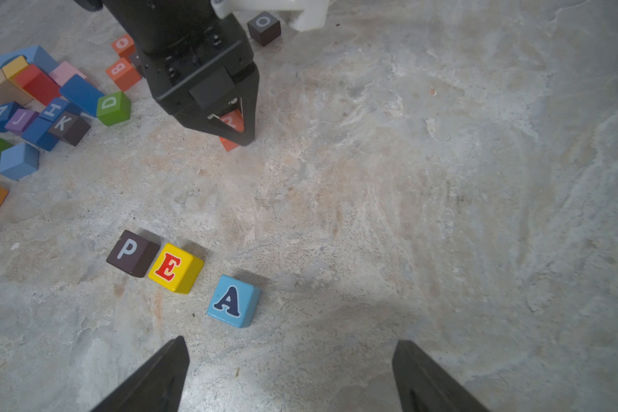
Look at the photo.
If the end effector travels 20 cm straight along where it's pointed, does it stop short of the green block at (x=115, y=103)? yes
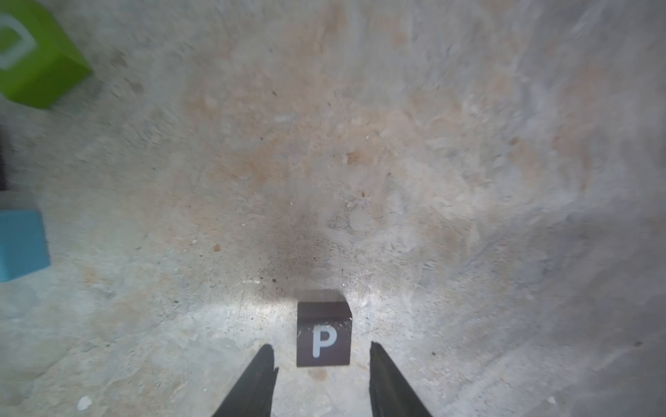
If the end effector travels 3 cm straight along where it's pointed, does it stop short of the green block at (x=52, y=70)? yes
